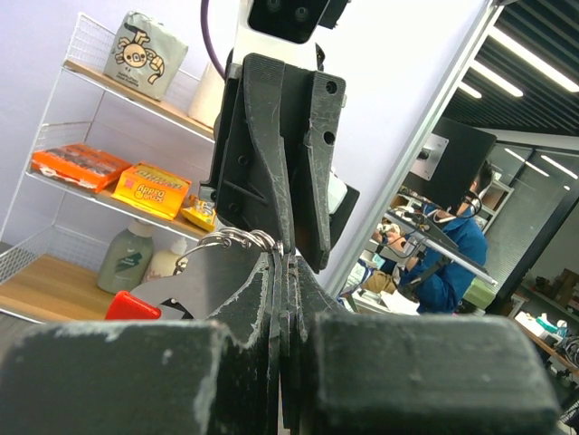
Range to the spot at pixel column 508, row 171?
5174mm
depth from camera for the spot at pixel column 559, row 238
4354mm
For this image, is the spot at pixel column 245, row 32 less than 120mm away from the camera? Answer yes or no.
no
